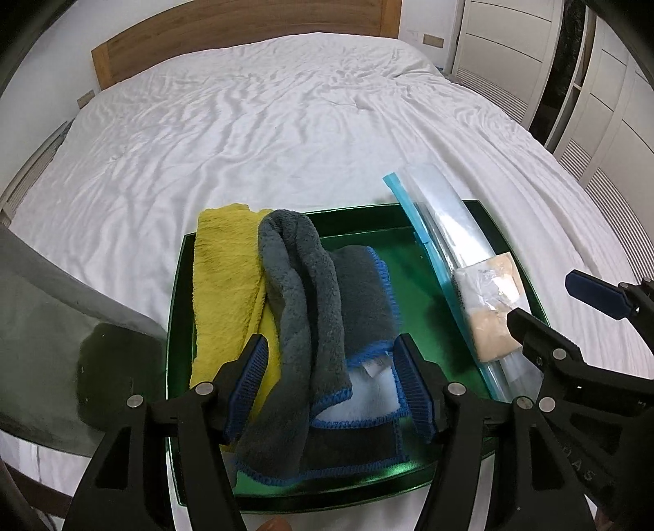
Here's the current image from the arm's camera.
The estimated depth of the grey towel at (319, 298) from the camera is 117 mm.
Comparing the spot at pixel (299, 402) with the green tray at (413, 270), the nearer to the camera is the spot at pixel (299, 402).
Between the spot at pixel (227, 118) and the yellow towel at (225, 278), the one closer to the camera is the yellow towel at (225, 278).
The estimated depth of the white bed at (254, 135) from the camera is 313 mm.
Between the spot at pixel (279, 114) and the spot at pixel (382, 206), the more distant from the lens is the spot at pixel (279, 114).
